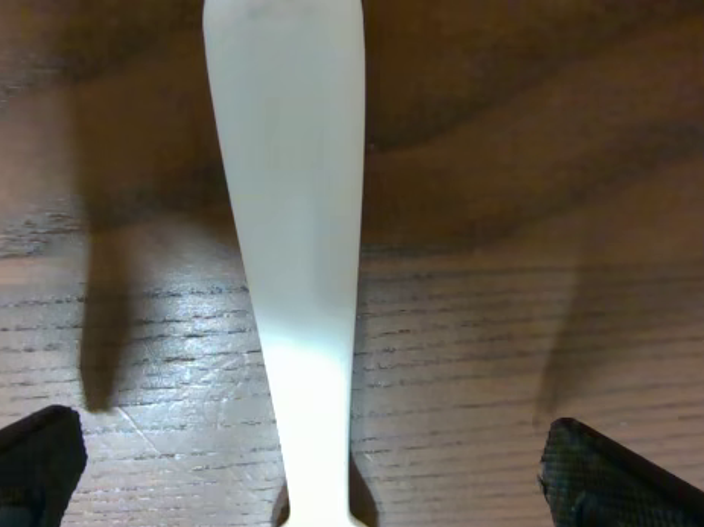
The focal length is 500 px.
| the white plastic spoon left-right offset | 0.3cm left. |
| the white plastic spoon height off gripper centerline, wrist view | 7.1cm up. |
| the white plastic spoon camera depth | 7.0cm. |
